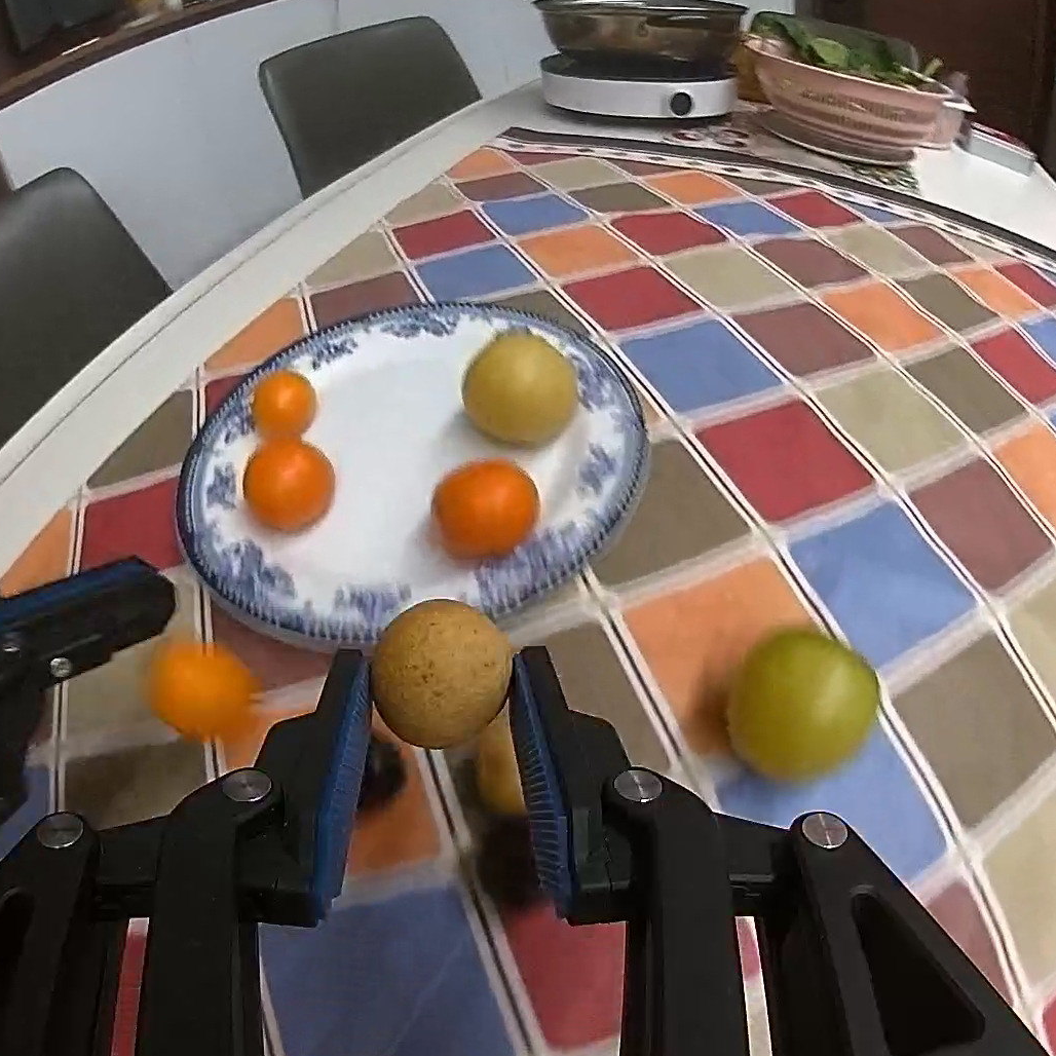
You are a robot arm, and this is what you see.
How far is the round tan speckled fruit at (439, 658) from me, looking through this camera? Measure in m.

0.11m

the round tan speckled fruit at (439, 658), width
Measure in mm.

25mm

